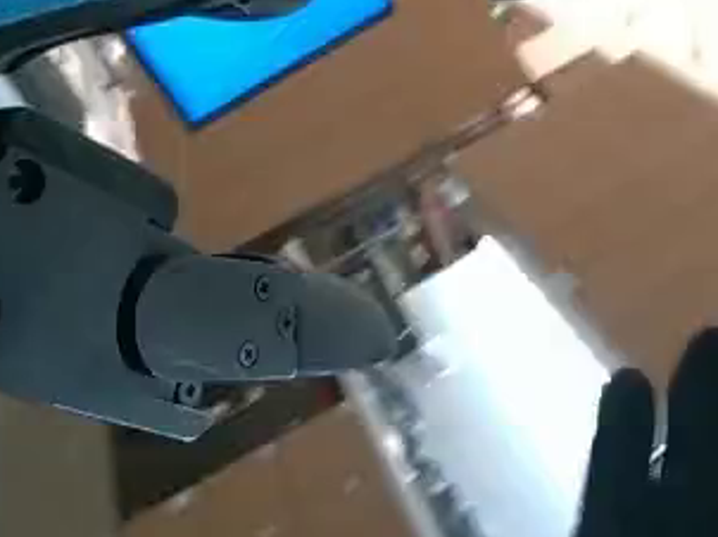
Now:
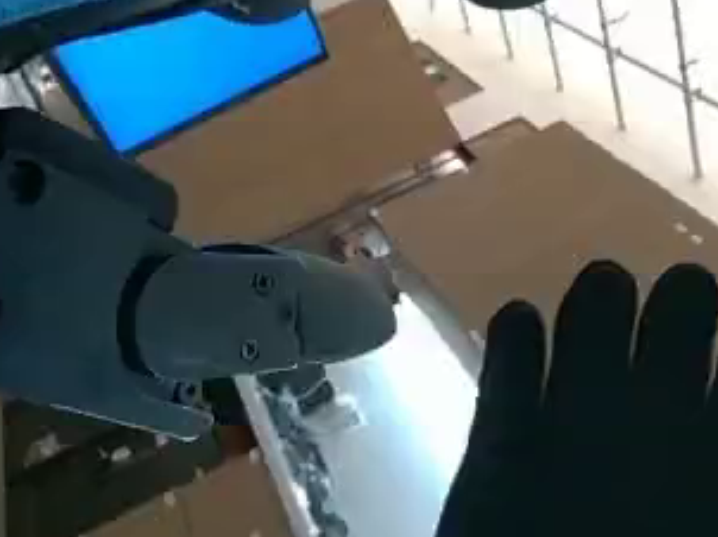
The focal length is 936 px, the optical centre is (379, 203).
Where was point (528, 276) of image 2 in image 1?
[609, 215]
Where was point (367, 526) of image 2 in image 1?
[463, 469]
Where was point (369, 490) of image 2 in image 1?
[463, 435]
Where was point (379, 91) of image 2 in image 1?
[446, 36]
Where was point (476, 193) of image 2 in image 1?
[551, 137]
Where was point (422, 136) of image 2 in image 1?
[491, 81]
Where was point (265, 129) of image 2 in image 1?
[334, 82]
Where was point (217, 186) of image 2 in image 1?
[291, 143]
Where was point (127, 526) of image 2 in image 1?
[226, 479]
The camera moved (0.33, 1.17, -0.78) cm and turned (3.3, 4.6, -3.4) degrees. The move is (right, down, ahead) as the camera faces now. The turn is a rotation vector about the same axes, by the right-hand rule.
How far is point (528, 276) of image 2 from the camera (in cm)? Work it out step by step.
In image 1: (609, 215)
Lens distortion: small
With the camera's turn undone = (609, 215) rotated by (-3.3, -4.6, 3.4) degrees = (529, 280)
Parallax in y = 280 - 276 = 4 px, too small to triangulate
Depth by eye ≈ 316.2 cm
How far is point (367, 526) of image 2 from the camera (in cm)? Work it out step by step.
In image 1: (463, 469)
Lens distortion: small
With the camera's turn undone = (463, 469) rotated by (-3.3, -4.6, 3.4) degrees = (371, 530)
Parallax in x = 371 - 367 = 4 px, too small to triangulate
Depth by eye ≈ 264.1 cm
